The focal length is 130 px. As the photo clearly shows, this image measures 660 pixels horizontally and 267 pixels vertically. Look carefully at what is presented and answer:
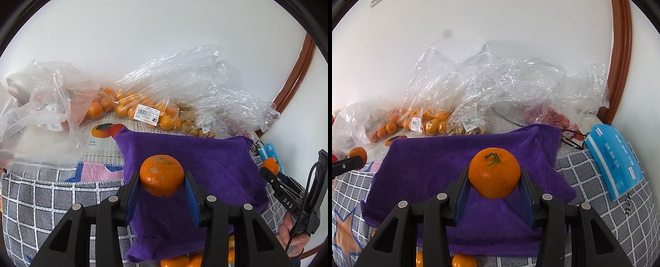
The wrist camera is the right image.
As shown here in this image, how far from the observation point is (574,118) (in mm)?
321

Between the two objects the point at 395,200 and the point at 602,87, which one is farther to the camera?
the point at 602,87

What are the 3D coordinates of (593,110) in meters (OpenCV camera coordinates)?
(0.313, -0.076, 0.347)

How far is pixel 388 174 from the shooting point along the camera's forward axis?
20.6 cm

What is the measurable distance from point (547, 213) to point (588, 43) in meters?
0.473

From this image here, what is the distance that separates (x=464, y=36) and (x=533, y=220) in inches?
15.44

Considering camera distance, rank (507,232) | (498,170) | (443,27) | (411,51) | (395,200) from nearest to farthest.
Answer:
(498,170), (507,232), (395,200), (443,27), (411,51)

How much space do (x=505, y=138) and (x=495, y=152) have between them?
162 mm

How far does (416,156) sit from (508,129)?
216 mm

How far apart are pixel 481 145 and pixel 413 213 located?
0.695 feet

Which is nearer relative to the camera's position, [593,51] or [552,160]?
[552,160]

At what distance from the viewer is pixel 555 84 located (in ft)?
0.667

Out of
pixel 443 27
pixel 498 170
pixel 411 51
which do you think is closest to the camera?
pixel 498 170

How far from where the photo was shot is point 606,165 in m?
0.188

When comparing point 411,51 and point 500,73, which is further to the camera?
point 411,51

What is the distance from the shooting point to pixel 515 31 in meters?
0.278

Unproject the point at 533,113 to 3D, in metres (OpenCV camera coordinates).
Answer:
(0.080, -0.043, 0.278)

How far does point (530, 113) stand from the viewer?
0.279 m

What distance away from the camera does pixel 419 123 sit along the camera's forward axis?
0.318 meters

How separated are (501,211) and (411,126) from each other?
12.73 inches

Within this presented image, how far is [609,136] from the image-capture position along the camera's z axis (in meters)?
0.198

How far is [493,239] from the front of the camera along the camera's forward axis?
14.5 cm

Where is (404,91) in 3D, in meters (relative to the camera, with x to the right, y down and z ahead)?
(-0.307, -0.144, 0.361)
